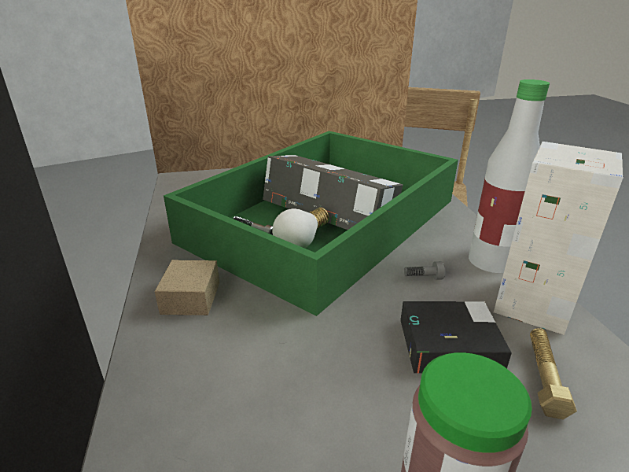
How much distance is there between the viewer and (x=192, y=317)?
49.3cm

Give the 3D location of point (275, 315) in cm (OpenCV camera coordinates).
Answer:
(-4.4, 8.9, 49.7)

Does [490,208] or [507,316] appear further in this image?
[490,208]

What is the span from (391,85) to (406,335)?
644mm

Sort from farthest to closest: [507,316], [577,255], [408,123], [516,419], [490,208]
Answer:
[408,123]
[490,208]
[507,316]
[577,255]
[516,419]

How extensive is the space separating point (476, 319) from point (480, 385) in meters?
0.229

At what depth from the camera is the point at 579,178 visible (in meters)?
0.397

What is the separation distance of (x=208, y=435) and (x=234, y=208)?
1.295ft

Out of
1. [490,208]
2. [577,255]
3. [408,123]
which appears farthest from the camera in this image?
[408,123]

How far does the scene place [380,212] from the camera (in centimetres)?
55.2

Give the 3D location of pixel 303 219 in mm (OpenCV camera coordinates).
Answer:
(-15, -21, 579)

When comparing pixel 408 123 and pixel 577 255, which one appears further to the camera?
pixel 408 123

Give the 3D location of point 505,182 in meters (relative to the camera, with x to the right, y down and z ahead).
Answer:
(0.222, -0.062, 0.513)

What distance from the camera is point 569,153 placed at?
0.431m

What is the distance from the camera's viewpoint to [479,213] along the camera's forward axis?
1.839ft

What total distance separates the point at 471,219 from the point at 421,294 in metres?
0.227

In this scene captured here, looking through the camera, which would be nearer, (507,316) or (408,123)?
(507,316)

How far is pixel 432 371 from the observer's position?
0.788 ft

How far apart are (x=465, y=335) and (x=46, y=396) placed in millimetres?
738

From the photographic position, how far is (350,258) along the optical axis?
20.38 inches

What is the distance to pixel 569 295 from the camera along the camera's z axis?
0.447 meters

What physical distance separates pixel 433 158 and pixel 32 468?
0.820 m

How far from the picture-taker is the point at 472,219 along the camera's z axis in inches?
27.55
